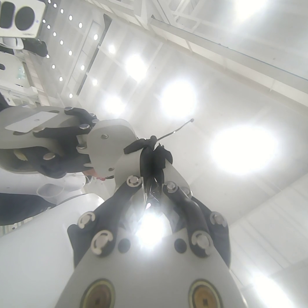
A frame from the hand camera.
- what depth is the spot at (250,175) at
A. 9.96 m
B. 2.21 m
C. 4.69 m
- B.
- Do you think the spot at (154,53) or the spot at (304,69) is closer to the camera?
A. the spot at (304,69)
B. the spot at (154,53)
- A.
- Let me know the depth of the spot at (273,80).
A. 1.69 m
B. 0.98 m
- A.
- What's farther from the viewpoint: the spot at (75,299) or the spot at (264,76)?
A. the spot at (264,76)
B. the spot at (75,299)
- A.
- Depth estimate for the spot at (190,177), please.
A. 2.75 m
B. 1.25 m
- A.
- what's the real distance the spot at (304,69) to the spot at (250,175)
A. 1.01 m
B. 2.35 m
C. 3.58 m
D. 1.54 m
- D.
- Please give distance of the spot at (154,53) from the spot at (273,80).
A. 6.99 m
B. 2.77 m
C. 4.40 m
- B.
